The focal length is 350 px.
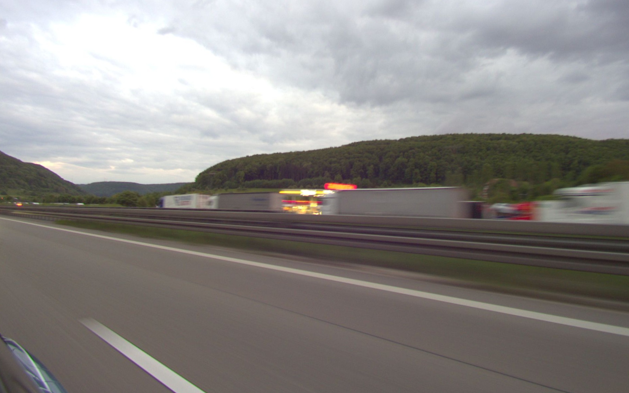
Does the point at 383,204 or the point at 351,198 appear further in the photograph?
the point at 351,198

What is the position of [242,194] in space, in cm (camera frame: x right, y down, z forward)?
(-1087, -29, 5237)

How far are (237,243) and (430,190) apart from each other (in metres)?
25.1

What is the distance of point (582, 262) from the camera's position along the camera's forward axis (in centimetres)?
527

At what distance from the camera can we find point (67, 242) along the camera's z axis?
504 inches

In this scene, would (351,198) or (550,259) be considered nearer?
(550,259)

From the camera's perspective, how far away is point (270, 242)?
10.5 m

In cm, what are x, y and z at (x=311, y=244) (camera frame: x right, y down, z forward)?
(-9, 144, 1064)

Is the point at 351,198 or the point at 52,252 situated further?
the point at 351,198

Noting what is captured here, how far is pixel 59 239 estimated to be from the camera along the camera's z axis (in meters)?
13.9

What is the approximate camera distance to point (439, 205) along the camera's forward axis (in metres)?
32.1

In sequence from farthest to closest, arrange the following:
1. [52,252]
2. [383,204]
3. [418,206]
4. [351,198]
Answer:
[351,198], [383,204], [418,206], [52,252]

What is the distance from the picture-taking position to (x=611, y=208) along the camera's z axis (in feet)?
79.2

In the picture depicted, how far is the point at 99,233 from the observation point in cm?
1595

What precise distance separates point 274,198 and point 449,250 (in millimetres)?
42513

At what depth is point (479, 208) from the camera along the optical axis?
43769mm

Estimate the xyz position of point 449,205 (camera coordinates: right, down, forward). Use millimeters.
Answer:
(12186, 783, 31512)

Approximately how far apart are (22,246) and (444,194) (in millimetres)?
29866

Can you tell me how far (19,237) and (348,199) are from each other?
29634mm

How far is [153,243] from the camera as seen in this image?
11.9 meters

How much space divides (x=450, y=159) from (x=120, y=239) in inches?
983

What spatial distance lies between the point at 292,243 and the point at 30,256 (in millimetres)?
7179

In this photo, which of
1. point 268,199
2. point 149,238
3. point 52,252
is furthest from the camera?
point 268,199
